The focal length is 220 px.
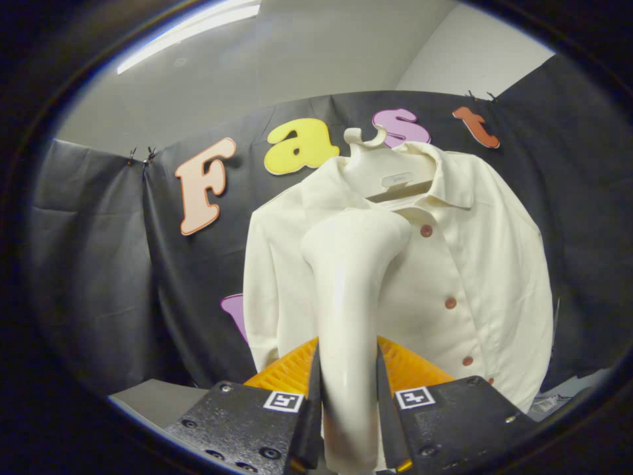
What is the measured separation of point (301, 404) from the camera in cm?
5.7

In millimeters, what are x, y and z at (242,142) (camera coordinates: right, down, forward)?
(-274, -380, 666)

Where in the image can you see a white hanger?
[388,173]

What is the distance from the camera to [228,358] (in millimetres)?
529

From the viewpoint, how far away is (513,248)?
0.203 metres

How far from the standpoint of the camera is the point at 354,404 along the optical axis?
0.076m

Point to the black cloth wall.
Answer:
(90, 261)

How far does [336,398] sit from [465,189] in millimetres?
296

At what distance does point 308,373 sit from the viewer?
0.087 meters

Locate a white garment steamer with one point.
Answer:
[348,276]

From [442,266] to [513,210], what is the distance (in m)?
0.188

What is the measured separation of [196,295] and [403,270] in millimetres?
609

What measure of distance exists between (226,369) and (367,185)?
27.76 inches

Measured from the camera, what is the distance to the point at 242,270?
1.871 ft

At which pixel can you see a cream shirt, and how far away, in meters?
[490,263], 0.200 meters

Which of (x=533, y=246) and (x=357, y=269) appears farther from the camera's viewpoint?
(x=533, y=246)

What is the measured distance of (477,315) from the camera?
0.182 meters

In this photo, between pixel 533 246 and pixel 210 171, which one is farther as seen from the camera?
pixel 210 171

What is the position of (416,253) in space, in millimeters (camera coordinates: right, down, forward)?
(103, 19, 206)

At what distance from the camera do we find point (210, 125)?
0.713 m
